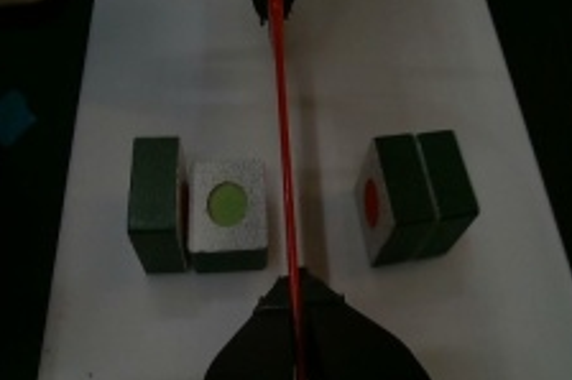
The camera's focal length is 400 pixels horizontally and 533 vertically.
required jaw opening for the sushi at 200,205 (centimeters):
3.1
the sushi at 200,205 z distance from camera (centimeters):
16.3
